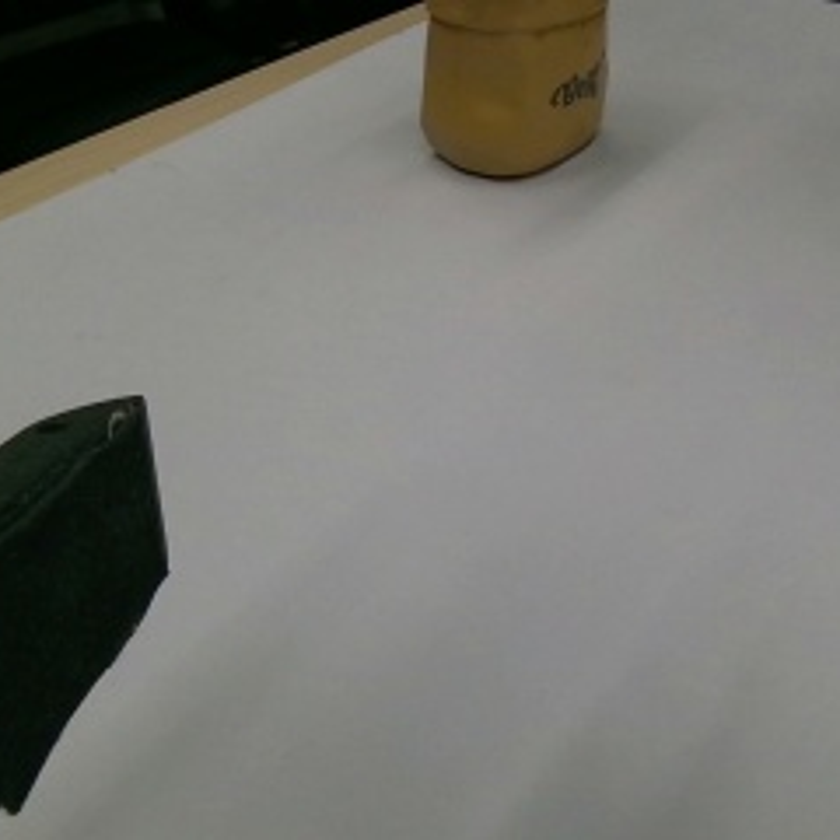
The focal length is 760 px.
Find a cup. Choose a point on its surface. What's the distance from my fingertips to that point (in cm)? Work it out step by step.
Where the fingertips would meet: at (544, 470), depth ≈ 11.4 cm
Cup: at (516, 89), depth ≈ 30.0 cm
Forward = object depth - fingertip depth = 30.0 - 11.4 = 18.6 cm
Right of the fingertips ≈ 0.5 cm
Down from the fingertips ≈ -13.8 cm
Total distance = sqrt(forward^2 + right^2 + down^2) = sqrt(18.6^2 + 0.5^2 + (-13.8)^2) = 23.2 cm
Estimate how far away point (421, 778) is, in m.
0.149
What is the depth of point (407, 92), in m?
0.405
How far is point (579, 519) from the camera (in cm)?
19.4
